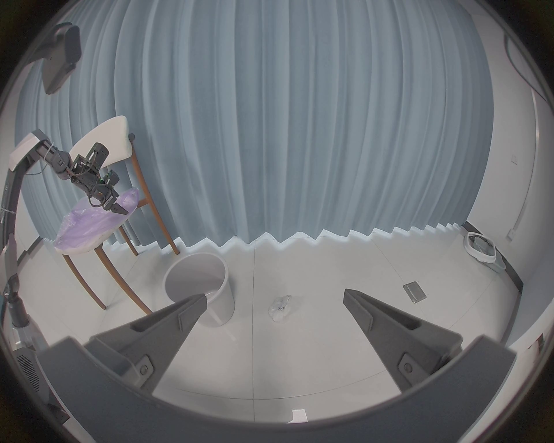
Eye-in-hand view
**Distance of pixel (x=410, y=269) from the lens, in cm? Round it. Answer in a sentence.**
The range from the camera to pixel (x=410, y=269) is 63 cm.

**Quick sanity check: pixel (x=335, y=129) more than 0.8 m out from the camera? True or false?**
false

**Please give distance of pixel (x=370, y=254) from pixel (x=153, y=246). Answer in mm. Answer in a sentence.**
The Euclidean distance from pixel (x=370, y=254) to pixel (x=153, y=246) measures 1385 mm.

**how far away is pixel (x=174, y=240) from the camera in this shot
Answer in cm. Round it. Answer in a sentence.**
The distance between the lens and pixel (x=174, y=240) is 90 cm.

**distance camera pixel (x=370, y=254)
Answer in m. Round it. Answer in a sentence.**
The z-distance from the camera to pixel (x=370, y=254) is 0.76 m.

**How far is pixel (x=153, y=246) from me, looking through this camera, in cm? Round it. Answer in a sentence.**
Seen from the camera, pixel (x=153, y=246) lies at a depth of 85 cm.

